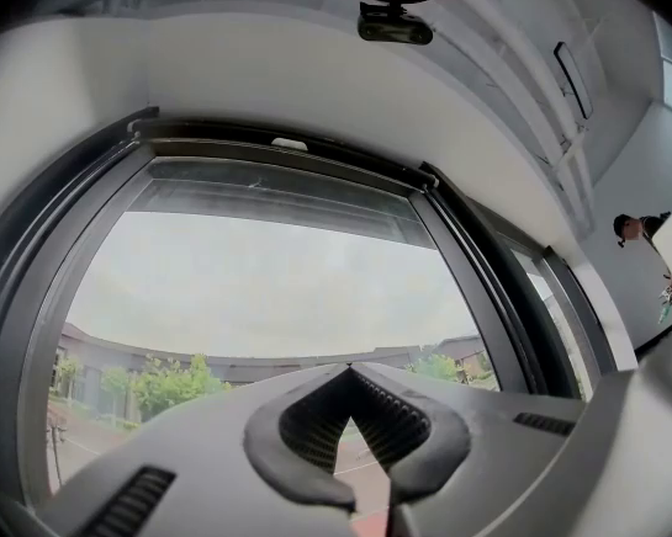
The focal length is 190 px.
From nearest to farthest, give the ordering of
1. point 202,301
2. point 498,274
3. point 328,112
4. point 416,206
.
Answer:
point 202,301
point 498,274
point 328,112
point 416,206

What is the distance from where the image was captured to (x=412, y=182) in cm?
48.4

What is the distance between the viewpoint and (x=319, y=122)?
45.5 centimetres

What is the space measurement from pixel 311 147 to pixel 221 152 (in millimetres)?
243

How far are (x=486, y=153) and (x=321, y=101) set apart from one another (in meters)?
0.63

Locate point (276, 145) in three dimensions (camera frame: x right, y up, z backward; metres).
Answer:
(-0.133, 0.271, -0.363)

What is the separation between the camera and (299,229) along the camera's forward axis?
0.37 m

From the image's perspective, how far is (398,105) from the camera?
419mm

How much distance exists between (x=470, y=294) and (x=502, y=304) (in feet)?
0.25

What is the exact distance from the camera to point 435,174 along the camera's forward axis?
51.8cm

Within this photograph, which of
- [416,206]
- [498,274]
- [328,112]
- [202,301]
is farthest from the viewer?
[416,206]

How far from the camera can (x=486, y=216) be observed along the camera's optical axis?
73.9 cm

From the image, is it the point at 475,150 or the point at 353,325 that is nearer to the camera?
the point at 353,325

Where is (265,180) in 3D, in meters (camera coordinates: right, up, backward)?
(-0.174, 0.217, -0.425)

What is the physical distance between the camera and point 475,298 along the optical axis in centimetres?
33.1

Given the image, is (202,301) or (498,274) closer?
(202,301)

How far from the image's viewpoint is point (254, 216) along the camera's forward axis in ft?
1.18

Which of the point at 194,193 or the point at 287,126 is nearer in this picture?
the point at 194,193

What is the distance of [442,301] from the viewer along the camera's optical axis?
0.38 metres

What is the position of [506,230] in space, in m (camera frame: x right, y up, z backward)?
(0.973, 0.225, -0.822)

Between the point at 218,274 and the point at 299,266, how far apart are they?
0.13 meters

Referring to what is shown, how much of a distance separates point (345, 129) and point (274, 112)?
20.8 centimetres

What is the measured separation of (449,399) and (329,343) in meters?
0.23
